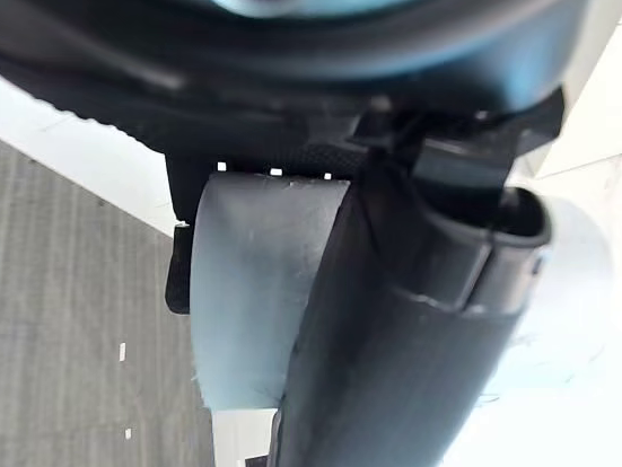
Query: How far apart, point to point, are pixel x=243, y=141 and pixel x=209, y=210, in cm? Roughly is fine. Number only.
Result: 3
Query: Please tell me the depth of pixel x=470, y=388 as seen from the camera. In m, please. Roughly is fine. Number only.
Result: 0.06
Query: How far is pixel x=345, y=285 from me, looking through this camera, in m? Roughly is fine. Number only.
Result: 0.06
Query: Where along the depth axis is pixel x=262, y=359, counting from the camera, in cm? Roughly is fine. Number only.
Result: 9
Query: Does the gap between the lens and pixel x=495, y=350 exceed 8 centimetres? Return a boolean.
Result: False
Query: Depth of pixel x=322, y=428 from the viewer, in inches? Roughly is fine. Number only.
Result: 3
